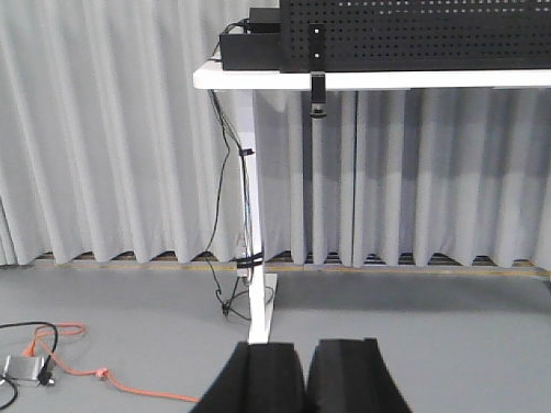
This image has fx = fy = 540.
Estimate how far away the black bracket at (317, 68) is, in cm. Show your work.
Real size ≈ 17.9 cm
Endpoints: (316, 24), (319, 117)
Apparent size = √((319 - 316)² + (117 - 24)²) = 93 px
Distance from the camera = focal length · real size / apparent size = 540 · 17.9 / 93 = 103.9 cm
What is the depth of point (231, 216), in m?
2.06
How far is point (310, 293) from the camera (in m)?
1.95
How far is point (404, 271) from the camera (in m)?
2.07
